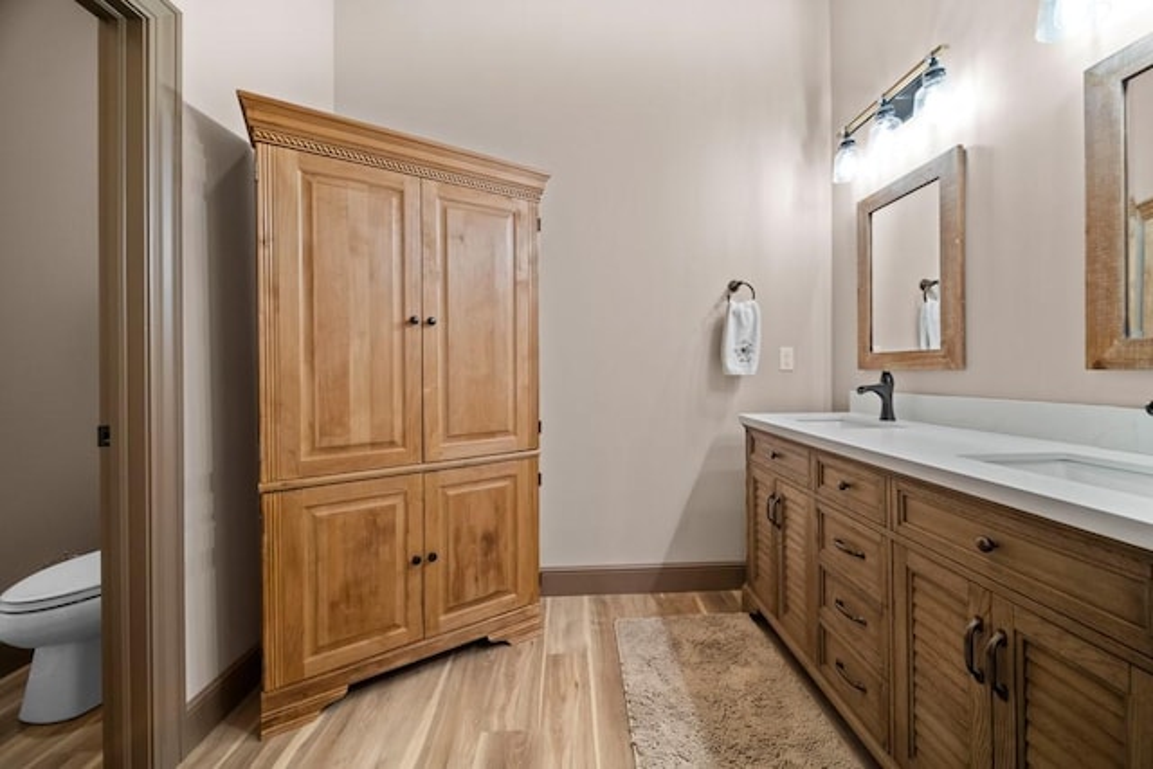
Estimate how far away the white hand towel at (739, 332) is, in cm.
233.4
